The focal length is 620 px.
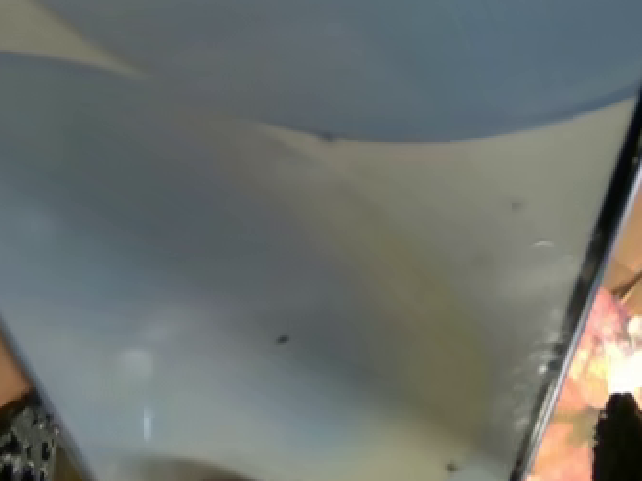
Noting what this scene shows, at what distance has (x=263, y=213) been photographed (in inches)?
2.57

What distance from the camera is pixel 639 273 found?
0.93m

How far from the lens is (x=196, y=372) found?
0.273 ft

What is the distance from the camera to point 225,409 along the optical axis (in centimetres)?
8.7

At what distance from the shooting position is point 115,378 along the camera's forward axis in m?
0.09

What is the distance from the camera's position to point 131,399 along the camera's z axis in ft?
0.29

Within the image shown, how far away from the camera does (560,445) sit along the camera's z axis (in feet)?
3.78

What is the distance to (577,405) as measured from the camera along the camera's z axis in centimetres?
109.4

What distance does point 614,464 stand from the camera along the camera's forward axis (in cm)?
8.9
